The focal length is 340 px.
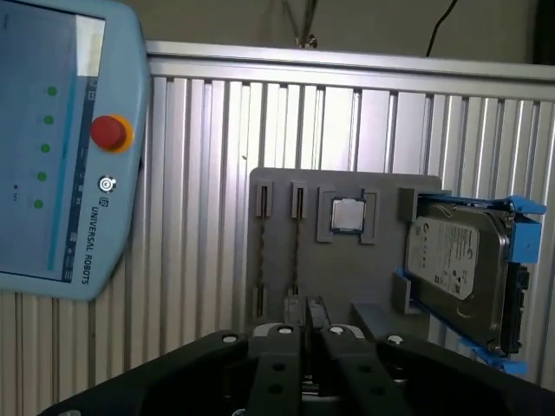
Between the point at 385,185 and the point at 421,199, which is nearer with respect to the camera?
the point at 421,199

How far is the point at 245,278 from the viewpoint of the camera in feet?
1.238

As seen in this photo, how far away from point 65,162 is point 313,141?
0.821ft

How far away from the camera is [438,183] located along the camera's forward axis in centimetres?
37.1

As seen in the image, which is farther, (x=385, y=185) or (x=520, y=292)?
(x=385, y=185)

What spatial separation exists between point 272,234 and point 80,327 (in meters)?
0.239

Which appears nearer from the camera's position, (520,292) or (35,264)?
(520,292)

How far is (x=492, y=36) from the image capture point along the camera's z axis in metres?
1.114

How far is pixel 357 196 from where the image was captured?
363 millimetres

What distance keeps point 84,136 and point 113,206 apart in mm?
73

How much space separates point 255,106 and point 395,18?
989mm

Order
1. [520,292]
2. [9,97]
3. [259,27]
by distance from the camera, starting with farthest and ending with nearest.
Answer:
[259,27], [9,97], [520,292]

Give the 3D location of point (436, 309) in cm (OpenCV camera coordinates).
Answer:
(14.1, 8.7, 30.3)

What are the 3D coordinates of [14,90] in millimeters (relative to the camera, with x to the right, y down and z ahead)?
(-253, -117, 326)

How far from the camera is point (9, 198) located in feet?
1.099

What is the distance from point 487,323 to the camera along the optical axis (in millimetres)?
238

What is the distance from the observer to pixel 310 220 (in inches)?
14.34

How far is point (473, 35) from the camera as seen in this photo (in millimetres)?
1113

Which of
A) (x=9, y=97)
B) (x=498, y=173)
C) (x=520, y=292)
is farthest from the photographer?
(x=498, y=173)

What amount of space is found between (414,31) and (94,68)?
3.595ft

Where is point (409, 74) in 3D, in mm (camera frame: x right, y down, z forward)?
(141, -148, 365)

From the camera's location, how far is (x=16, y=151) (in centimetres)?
33.1

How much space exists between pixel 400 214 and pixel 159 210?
257 mm
